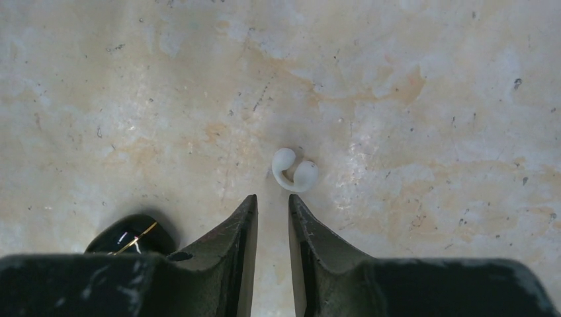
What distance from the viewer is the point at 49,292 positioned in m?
0.031

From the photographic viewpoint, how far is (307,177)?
172 millimetres

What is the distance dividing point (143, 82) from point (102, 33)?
3.5cm

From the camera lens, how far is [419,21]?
149 millimetres

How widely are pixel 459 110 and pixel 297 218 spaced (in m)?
0.116

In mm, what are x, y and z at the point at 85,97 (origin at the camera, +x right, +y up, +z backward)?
(-117, 38, -169)

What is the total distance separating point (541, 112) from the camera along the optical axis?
156 millimetres

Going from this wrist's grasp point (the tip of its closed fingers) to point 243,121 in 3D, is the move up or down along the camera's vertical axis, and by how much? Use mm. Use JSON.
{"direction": "up", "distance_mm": 43}

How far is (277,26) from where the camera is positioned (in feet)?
0.505

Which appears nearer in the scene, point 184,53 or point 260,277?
point 184,53

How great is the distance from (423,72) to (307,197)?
0.314 ft

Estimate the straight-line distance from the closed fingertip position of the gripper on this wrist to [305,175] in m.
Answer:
0.031

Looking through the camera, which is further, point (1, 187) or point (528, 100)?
point (1, 187)

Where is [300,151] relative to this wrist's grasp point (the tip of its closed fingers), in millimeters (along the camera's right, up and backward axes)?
(16, 26, -20)

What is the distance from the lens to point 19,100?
0.172 m

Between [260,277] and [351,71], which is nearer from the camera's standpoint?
[351,71]

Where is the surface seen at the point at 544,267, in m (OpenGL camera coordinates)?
(0.164, -0.067, -0.176)

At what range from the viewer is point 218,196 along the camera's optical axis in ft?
0.586

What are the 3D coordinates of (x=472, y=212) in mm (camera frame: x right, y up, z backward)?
(116, -31, -171)

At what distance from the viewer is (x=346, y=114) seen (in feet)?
0.533

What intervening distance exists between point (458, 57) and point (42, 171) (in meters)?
0.259

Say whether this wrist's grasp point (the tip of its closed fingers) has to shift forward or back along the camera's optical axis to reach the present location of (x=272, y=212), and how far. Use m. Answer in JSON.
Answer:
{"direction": "forward", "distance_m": 0.030}

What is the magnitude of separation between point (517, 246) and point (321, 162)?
0.435 ft

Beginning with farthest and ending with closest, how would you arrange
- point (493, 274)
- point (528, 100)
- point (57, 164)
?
1. point (57, 164)
2. point (528, 100)
3. point (493, 274)

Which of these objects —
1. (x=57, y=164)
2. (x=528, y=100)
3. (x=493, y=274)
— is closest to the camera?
(x=493, y=274)

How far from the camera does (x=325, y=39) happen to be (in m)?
0.154

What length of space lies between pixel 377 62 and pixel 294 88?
4.7 cm
